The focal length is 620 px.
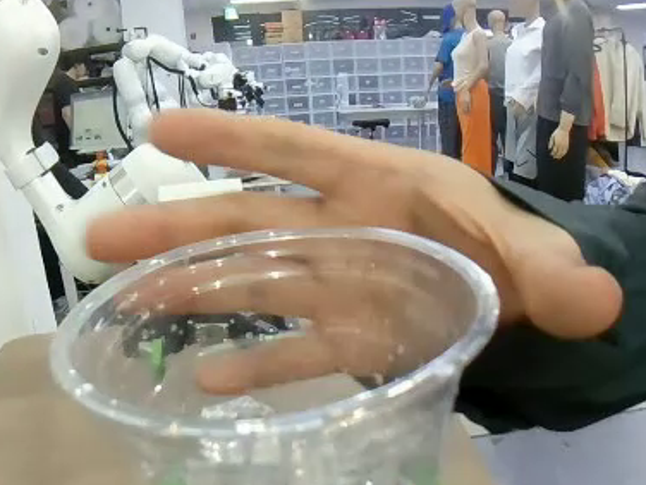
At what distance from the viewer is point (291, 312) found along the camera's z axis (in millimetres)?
139

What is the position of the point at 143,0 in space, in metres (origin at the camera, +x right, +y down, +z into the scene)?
(-1.631, -2.319, 5.357)

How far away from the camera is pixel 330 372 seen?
5.59 inches

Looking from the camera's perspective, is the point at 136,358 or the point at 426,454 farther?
the point at 136,358

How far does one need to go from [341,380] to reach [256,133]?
9.4 centimetres

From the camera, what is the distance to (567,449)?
193.4 centimetres

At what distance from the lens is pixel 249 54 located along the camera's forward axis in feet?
18.49

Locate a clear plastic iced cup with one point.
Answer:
(286, 442)

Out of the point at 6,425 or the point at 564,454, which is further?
the point at 564,454

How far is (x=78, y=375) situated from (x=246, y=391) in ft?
0.17

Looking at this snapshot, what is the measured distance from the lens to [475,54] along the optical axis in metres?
3.79

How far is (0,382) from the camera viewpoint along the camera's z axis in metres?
0.70

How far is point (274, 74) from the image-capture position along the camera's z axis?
225.38 inches

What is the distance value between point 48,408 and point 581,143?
2852 millimetres

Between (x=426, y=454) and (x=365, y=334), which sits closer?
(x=426, y=454)

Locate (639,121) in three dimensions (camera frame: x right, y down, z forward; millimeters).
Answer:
(2319, -919, 4053)

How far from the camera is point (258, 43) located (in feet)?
18.46

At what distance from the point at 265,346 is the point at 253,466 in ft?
0.20
